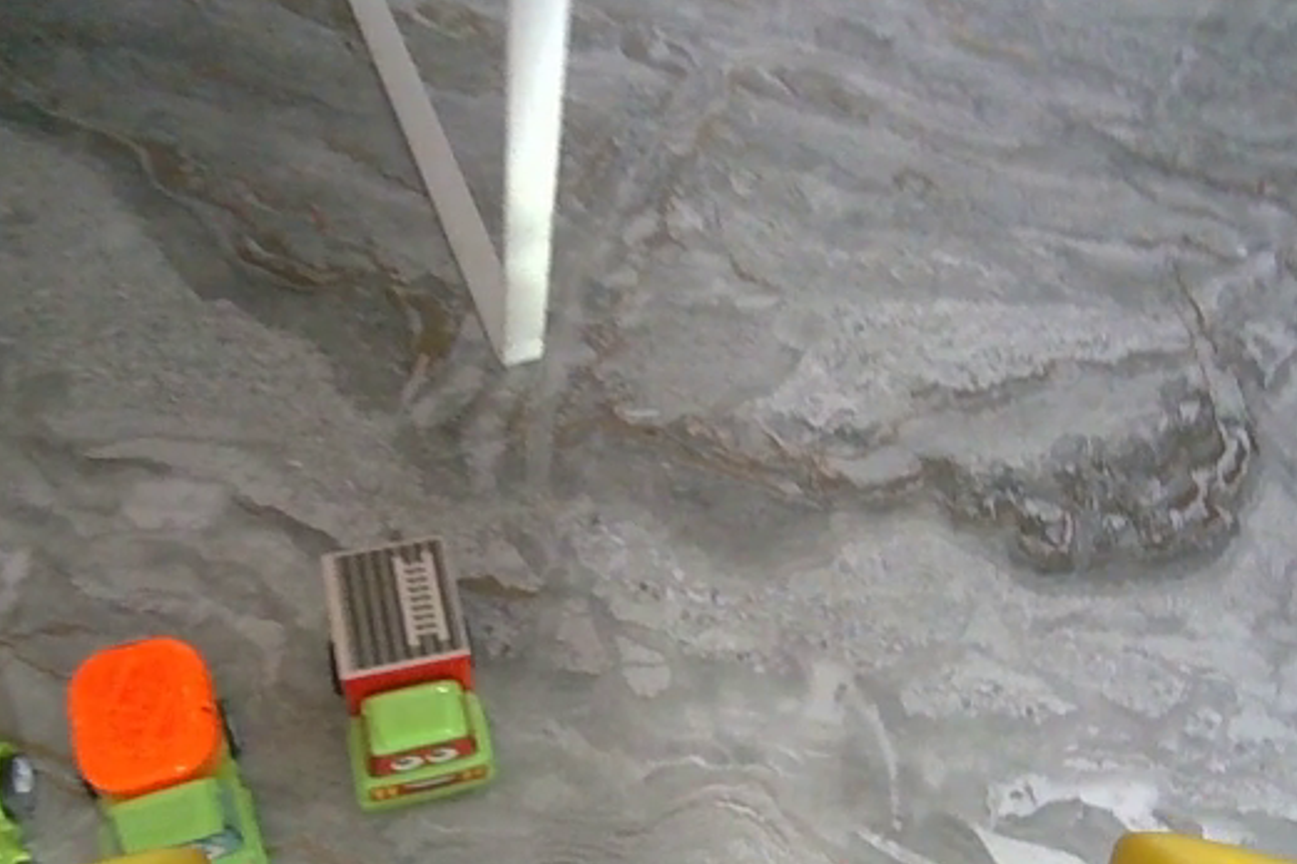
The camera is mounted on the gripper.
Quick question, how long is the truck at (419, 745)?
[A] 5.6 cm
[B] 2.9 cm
[A] 5.6 cm
